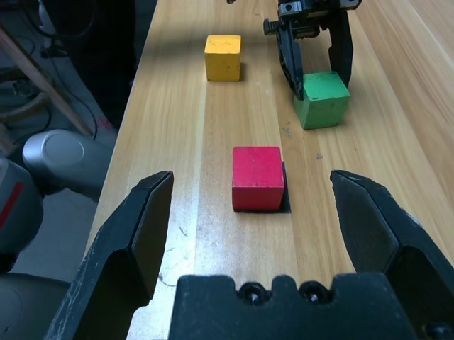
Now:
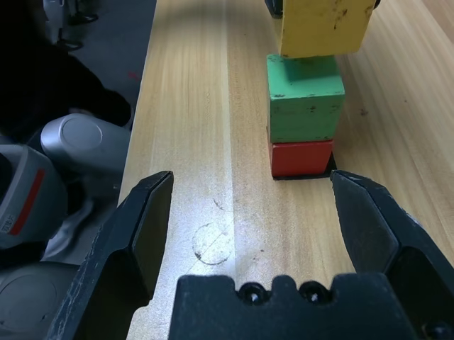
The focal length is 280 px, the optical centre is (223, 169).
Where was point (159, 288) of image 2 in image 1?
hidden
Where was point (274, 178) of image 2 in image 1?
[235, 211]
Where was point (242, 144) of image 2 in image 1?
[210, 177]
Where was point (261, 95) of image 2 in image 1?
[232, 133]
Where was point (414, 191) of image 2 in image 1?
hidden
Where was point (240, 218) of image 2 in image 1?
[201, 245]
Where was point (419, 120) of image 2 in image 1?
[364, 168]
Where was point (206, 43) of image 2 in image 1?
[188, 79]
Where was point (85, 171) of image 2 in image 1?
[64, 185]
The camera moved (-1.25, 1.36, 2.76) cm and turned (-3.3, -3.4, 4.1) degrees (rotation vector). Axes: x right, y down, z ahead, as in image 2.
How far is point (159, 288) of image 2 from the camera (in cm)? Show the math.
In image 1: hidden, so can't triangulate
Estimated depth ~ 18.0 cm
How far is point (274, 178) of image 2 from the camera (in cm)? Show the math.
In image 1: (235, 211)
Lens distortion: small
With the camera's turn undone = (235, 211) rotated by (3.3, 3.4, -4.1) degrees = (254, 193)
Shift in x = 254 - 274 = -20 px
Pixels from centre = 254 - 223 = 31 px
Depth = (focal length * move right - pixels from centre * move ahead) / shift = (280 * (-1.25) - 31 * 2.76) / (-20) = (-350 - 85.56) / (-20) = -435.56 / (-20) = 21.8 cm
